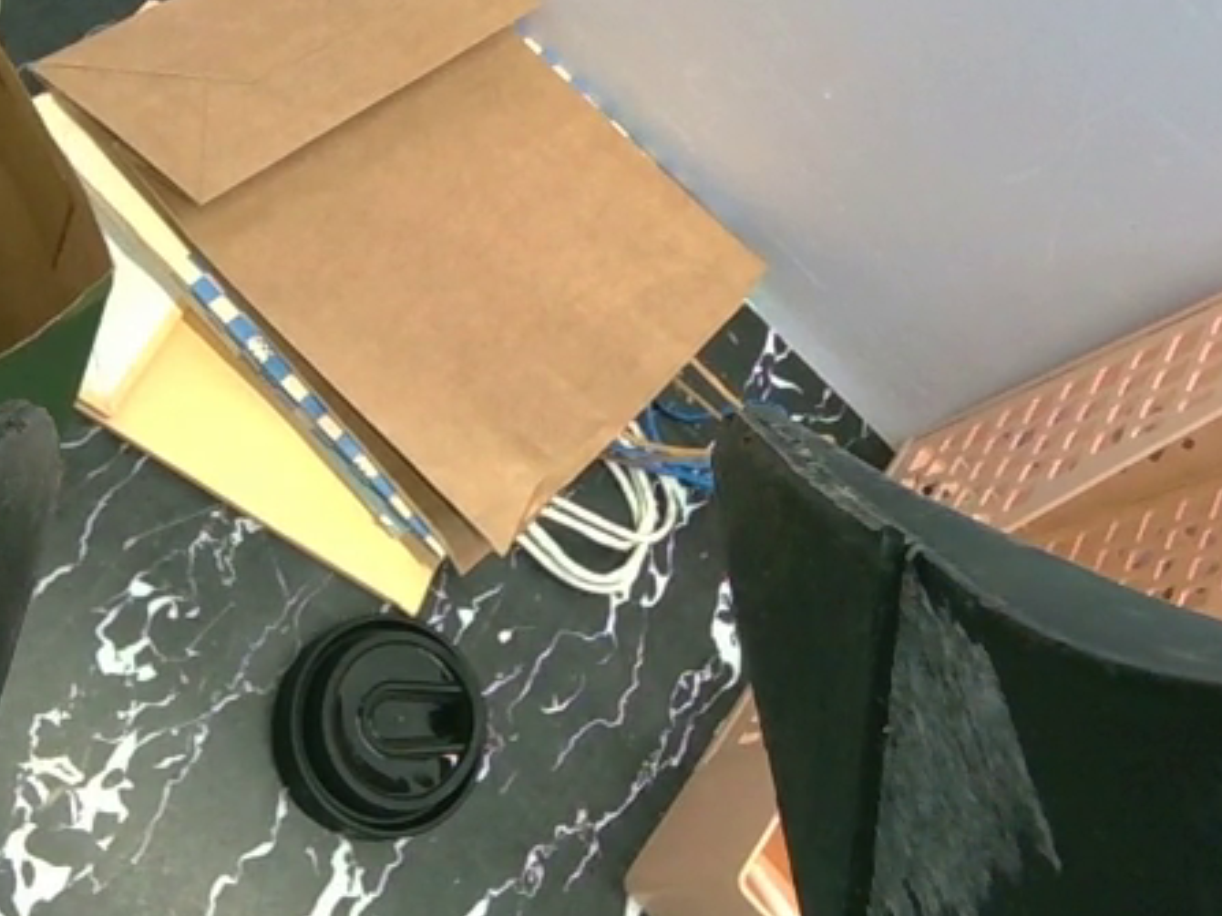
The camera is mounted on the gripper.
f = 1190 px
[request] Can you tell how far the black lid at <375, 698> is from the camera? No need to be exact.
[reply] about 48 cm
[request] For my lab report, what is the width of the black lid at <375, 698>? No need to be exact.
[reply] about 9 cm
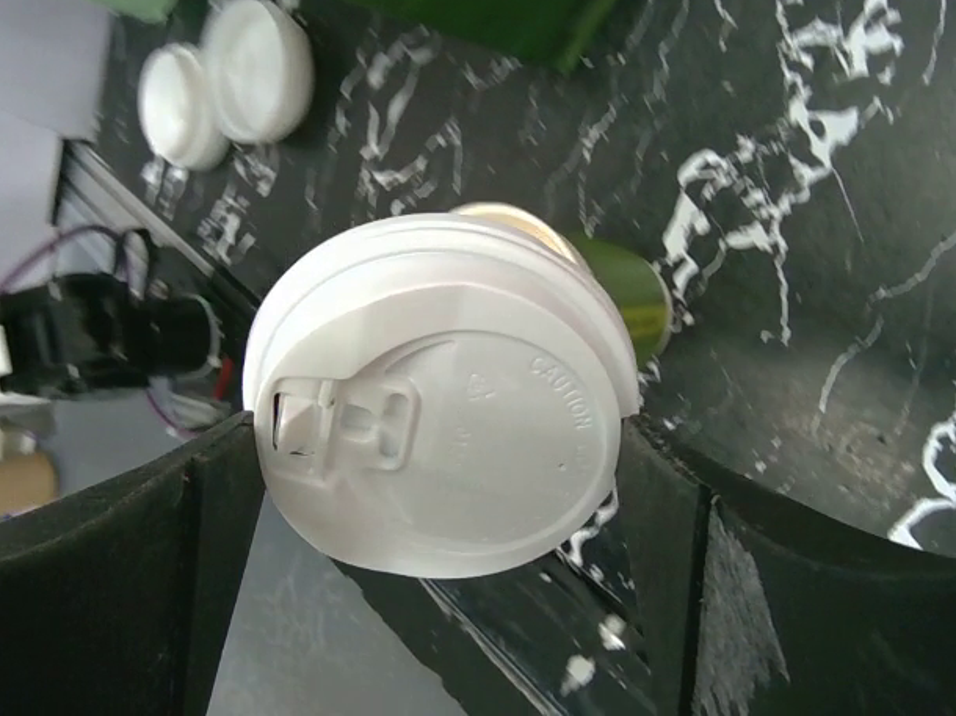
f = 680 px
[request] Can you tell how far the white lid at <442, 383> is from the camera? No need to be exact.
[reply] about 14 cm
[request] For my lab report, what is the width of the white lid at <442, 383>? No need to be exact.
[reply] about 8 cm
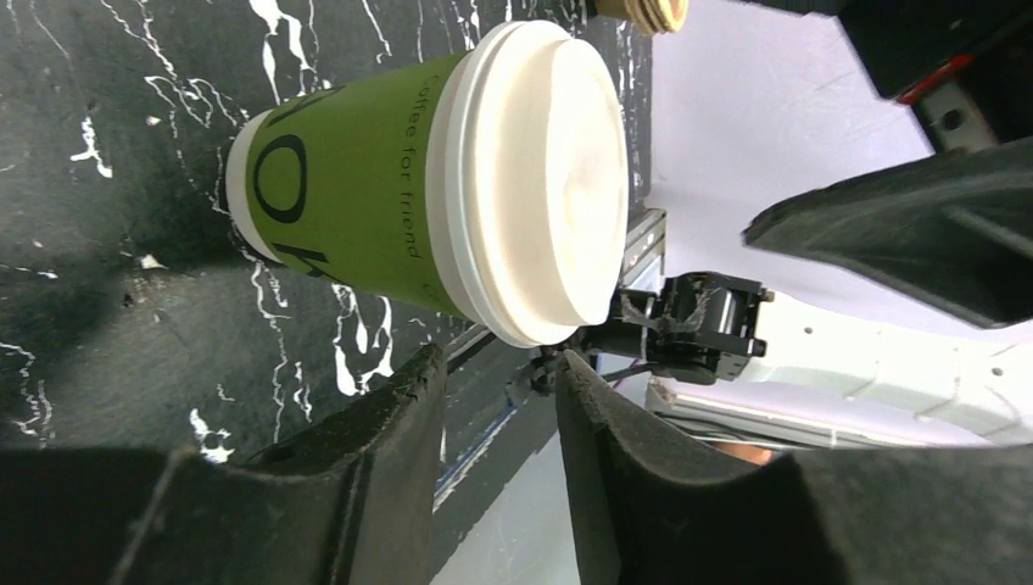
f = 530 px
[request] Can you tell how far the green paper cup at <411, 176> is from the camera? No need to be exact.
[reply] about 12 cm
[request] For my lab report, what is the width of the green paper cup at <411, 176>? No need to be exact.
[reply] about 7 cm
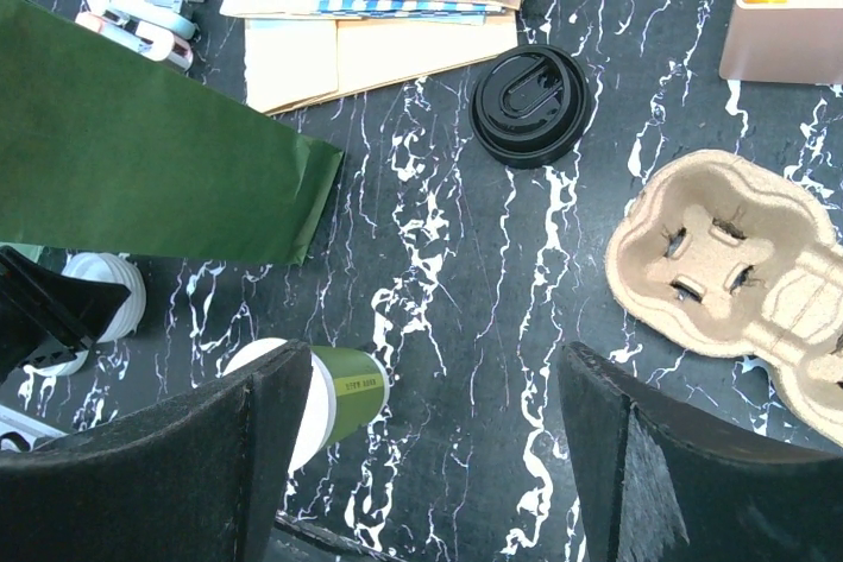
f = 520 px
[request] Can you tell how far the brown pulp cup carrier at <735, 273> is from the camera? No need to be exact.
[reply] about 32 cm
